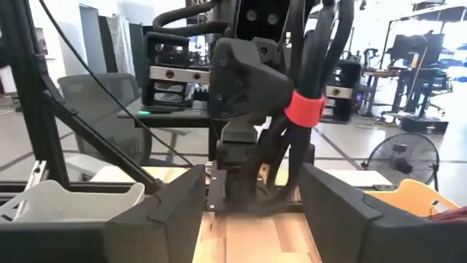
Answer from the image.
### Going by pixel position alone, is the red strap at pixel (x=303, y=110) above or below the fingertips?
above

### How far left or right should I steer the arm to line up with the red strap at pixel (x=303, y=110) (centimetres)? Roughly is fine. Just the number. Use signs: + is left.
-3

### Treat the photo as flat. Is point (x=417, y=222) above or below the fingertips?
below

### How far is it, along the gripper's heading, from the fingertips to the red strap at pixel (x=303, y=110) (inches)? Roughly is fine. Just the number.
1

